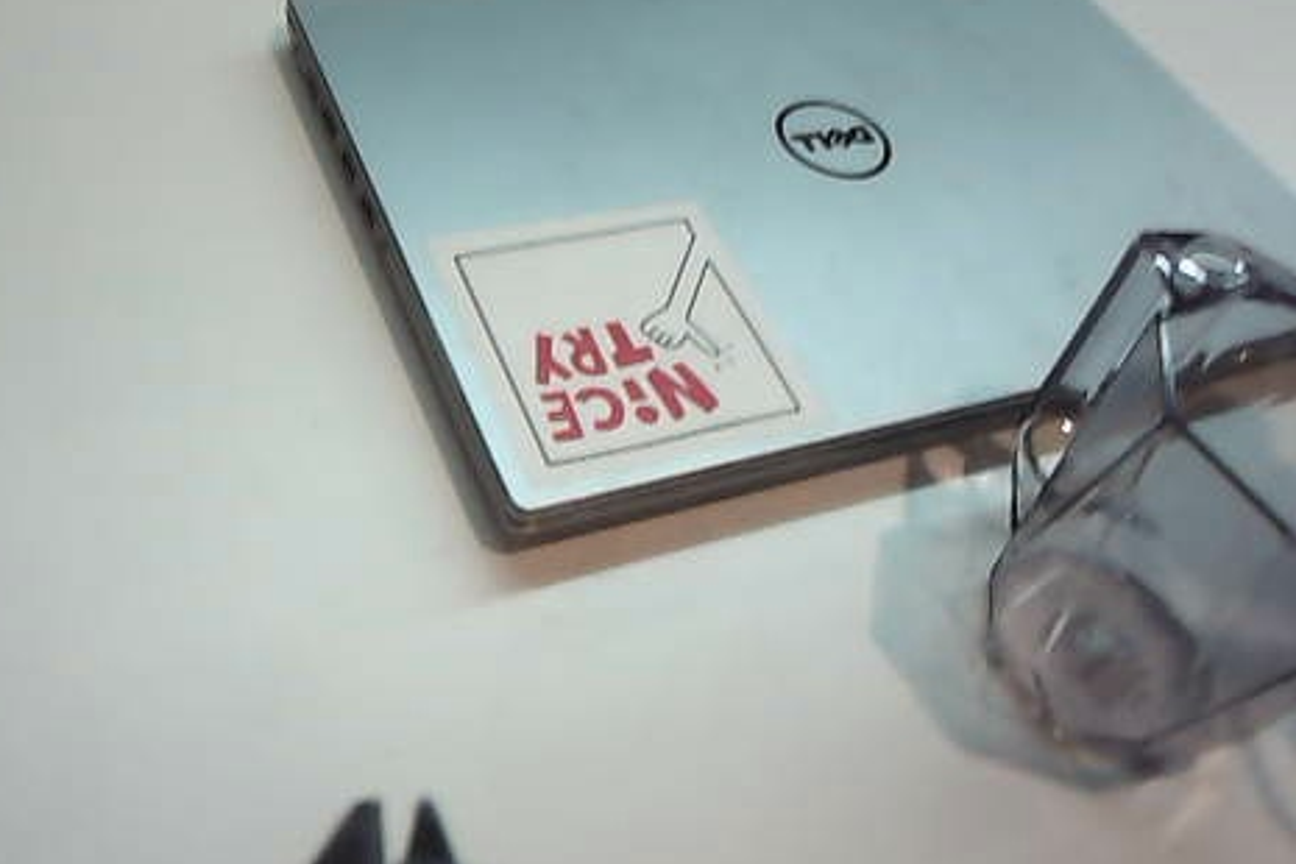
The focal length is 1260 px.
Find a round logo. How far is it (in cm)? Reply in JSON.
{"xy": [840, 143], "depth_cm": 43.0}
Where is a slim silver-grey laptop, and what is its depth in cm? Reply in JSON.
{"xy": [728, 221], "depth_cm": 39.4}
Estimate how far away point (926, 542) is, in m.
0.350
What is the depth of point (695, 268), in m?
0.377
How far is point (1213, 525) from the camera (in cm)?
25.6
